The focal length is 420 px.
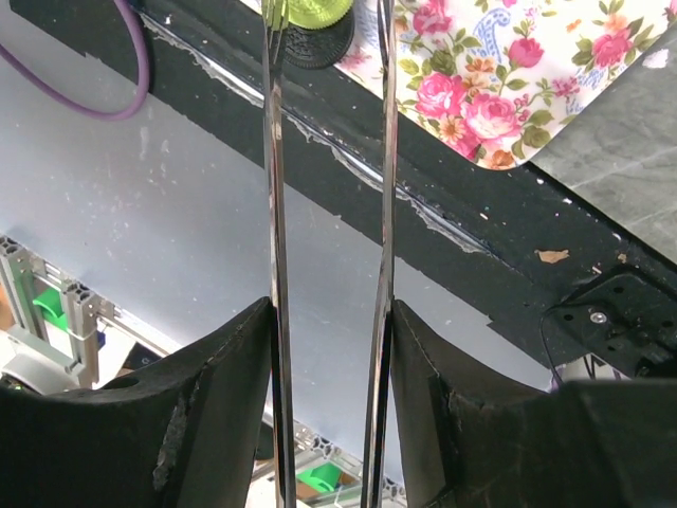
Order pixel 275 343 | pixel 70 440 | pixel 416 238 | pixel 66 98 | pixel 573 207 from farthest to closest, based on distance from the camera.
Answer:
pixel 66 98, pixel 416 238, pixel 573 207, pixel 275 343, pixel 70 440

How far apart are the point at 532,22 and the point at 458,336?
244mm

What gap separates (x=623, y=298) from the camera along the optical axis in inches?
10.75

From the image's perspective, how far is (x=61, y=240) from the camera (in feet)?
1.729

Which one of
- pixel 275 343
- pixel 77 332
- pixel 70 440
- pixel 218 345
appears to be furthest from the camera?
pixel 77 332

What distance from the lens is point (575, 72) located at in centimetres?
20.3

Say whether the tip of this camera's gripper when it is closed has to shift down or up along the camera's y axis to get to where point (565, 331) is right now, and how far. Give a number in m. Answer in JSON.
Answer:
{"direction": "down", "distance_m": 0.041}

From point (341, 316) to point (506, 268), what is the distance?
170mm

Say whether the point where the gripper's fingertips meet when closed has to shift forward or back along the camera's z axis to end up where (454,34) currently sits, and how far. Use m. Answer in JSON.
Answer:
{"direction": "forward", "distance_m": 0.063}

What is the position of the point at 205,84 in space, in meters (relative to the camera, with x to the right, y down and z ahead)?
(-0.099, -0.118, 0.289)

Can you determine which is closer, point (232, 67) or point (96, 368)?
point (232, 67)

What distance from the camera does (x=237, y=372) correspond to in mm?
97

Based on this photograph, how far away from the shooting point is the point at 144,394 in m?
0.062

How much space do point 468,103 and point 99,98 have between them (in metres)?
0.293

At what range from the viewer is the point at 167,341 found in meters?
0.606

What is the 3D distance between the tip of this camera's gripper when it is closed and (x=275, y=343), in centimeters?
2.5

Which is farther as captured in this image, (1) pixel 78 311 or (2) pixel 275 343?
(1) pixel 78 311

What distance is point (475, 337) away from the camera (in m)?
0.350

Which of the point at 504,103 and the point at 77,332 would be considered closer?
the point at 504,103

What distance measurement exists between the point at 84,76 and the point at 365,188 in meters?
0.245

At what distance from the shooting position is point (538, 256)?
0.279 meters

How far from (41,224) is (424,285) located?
0.492m

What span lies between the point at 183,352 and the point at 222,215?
29.4cm

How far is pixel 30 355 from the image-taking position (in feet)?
2.517

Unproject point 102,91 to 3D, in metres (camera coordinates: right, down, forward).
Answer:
(-0.197, -0.129, 0.331)

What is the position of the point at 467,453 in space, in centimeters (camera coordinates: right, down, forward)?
(1.6, 2.7, 5.6)

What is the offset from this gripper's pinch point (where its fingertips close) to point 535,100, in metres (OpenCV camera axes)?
(0.105, -0.099, 0.069)
